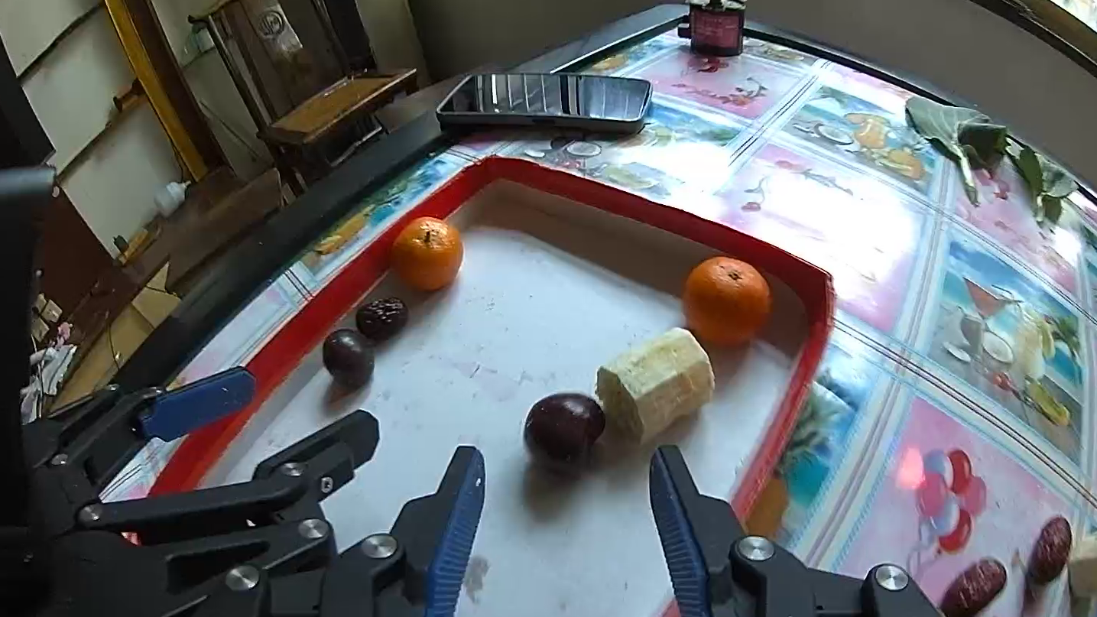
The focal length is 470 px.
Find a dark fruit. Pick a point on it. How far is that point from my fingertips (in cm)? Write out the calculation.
Where the fingertips would meet: pixel (568, 472), depth ~ 12.9 cm
Dark fruit: pixel (563, 426), depth ~ 15.9 cm
Forward = object depth - fingertip depth = 15.9 - 12.9 = 3.0 cm
Right of the fingertips ~ -0.1 cm
Down from the fingertips ~ -0.8 cm
Total distance = sqrt(forward**2 + right**2 + down**2) = sqrt(3.0**2 + (-0.1)**2 + (-0.8)**2) = 3.1 cm
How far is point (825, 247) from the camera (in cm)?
22.5
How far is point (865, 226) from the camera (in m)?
0.231
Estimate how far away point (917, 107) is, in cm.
30.5
